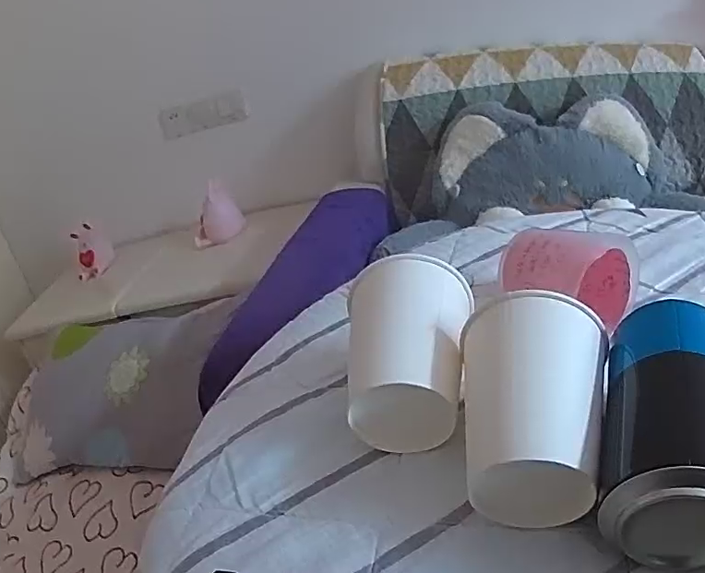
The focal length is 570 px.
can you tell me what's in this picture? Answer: it's a bedroom with a striped white bedspread, a grey plush toy by the headboard, some cups and a dark can on the bed, and two pink figurines on a white surface by the wall.
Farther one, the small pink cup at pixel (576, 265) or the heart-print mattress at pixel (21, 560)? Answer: the heart-print mattress
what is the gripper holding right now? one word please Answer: nothing
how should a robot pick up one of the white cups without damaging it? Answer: grip it gently around the sides, since it looks like thin paper that could crush easily.
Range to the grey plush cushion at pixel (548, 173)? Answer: 88.7 cm
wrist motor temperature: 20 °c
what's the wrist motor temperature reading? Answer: the wrist motor is reading 20 °c.
